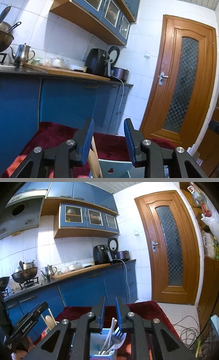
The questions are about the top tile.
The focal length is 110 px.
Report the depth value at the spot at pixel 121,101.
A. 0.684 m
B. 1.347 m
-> B
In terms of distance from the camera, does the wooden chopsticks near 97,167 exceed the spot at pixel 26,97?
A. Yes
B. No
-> B
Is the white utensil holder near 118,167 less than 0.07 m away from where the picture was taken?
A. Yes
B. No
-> B
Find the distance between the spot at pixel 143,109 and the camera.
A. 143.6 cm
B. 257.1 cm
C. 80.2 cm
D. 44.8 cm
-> A
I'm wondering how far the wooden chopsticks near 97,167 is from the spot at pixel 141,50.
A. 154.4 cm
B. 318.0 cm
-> A
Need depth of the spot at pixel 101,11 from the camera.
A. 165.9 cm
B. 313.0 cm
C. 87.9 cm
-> C
